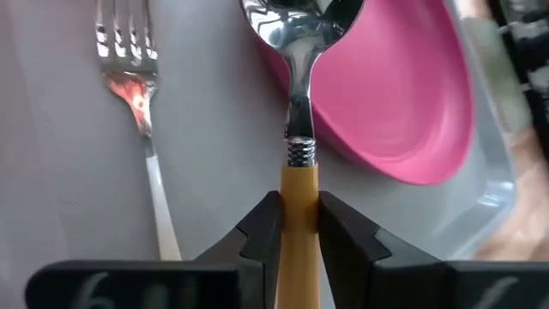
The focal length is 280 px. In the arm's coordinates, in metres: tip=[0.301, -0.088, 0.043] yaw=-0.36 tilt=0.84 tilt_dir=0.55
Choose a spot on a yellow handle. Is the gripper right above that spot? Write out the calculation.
Yellow handle: at (298, 295)
Spot straight below the gripper: (238, 214)
Offset right in the picture ≈ -0.007 m (measured in the arm's xy plane; from this camera angle, the point appears right of the landing spot)
Offset up in the picture ≈ -0.032 m
Picture right, in the arm's axes = (cos(yaw), sin(yaw)) = (cos(-0.36), sin(-0.36)) = (0.936, -0.352)
Picture up, in the arm's axes = (-sin(yaw), cos(yaw)) = (0.352, 0.936)
Move = offset right * picture right + offset up * picture up = -0.007 * (0.936, -0.352) + (-0.032) * (0.352, 0.936) = (-0.018, -0.027) m
Target = tip + move = (0.301, -0.088) + (-0.018, -0.027) = (0.283, -0.115) m
Length of the move = sqrt((-0.018)^2 + (-0.027)^2) = 0.032 m
Lined up (within 0.02 m)? 0.032 >= 0.02, so no
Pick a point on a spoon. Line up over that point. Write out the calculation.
Spoon: at (300, 26)
Spot straight below the gripper: (238, 214)
Offset right in the picture ≈ -0.017 m (measured in the arm's xy plane; from this camera angle, the point appears right of the landing spot)
Offset up in the picture ≈ 0.060 m
Picture right, in the arm's axes = (cos(yaw), sin(yaw)) = (cos(-0.36), sin(-0.36)) = (0.936, -0.352)
Picture up, in the arm's axes = (-sin(yaw), cos(yaw)) = (0.352, 0.936)
Move = offset right * picture right + offset up * picture up = -0.017 * (0.936, -0.352) + 0.060 * (0.352, 0.936) = (0.005, 0.062) m
Target = tip + move = (0.301, -0.088) + (0.005, 0.062) = (0.306, -0.026) m
Length of the move = sqrt(0.005^2 + 0.062^2) = 0.062 m
Lined up before the move (within 0.02 m)? 0.062 >= 0.02, so no
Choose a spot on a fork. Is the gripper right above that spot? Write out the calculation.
Fork: at (126, 48)
Spot straight below the gripper: (238, 214)
Offset right in the picture ≈ -0.067 m
Offset up in the picture ≈ 0.078 m
Picture right, in the arm's axes = (cos(yaw), sin(yaw)) = (cos(-0.36), sin(-0.36)) = (0.936, -0.352)
Picture up, in the arm's axes = (-sin(yaw), cos(yaw)) = (0.352, 0.936)
Move = offset right * picture right + offset up * picture up = -0.067 * (0.936, -0.352) + 0.078 * (0.352, 0.936) = (-0.035, 0.097) m
Target = tip + move = (0.301, -0.088) + (-0.035, 0.097) = (0.266, 0.009) m
Length of the move = sqrt((-0.035)^2 + 0.097^2) = 0.103 m
Lined up (within 0.02 m)? 0.103 >= 0.02, so no
